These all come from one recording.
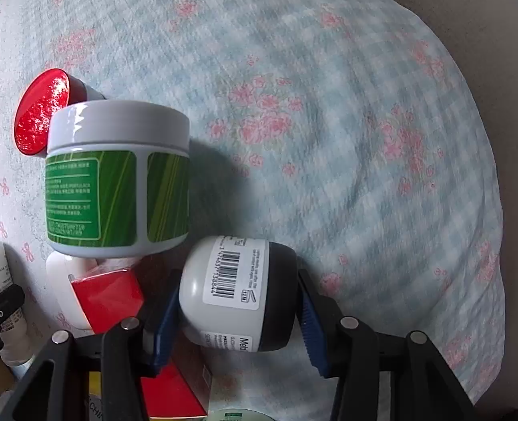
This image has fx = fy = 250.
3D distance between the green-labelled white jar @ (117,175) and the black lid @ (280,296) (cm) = 7
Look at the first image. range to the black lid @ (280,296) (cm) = 9
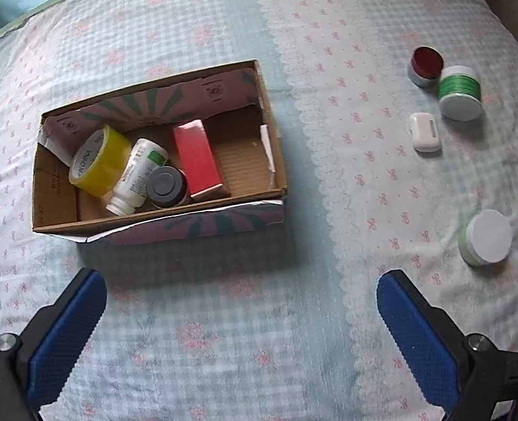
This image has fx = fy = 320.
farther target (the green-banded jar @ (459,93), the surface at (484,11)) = surface at (484,11)
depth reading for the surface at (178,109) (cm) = 41
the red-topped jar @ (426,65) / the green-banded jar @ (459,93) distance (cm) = 7
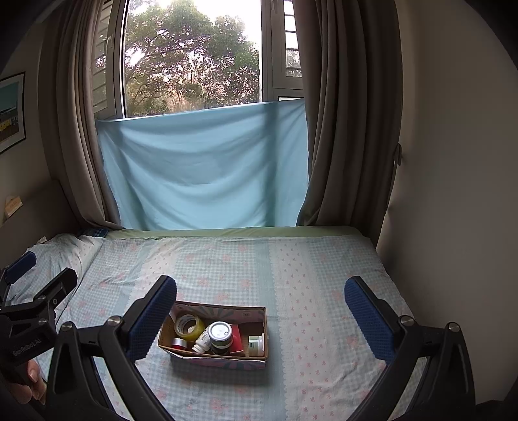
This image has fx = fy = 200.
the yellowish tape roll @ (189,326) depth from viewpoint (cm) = 58
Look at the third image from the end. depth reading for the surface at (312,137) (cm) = 13
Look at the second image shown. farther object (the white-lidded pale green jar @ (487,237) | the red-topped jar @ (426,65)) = red-topped jar
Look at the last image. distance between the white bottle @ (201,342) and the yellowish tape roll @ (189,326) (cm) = 10
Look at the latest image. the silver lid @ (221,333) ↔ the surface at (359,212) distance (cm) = 95
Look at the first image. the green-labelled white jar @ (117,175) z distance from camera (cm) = 7
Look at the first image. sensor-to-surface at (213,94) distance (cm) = 13
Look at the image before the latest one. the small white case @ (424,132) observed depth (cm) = 40
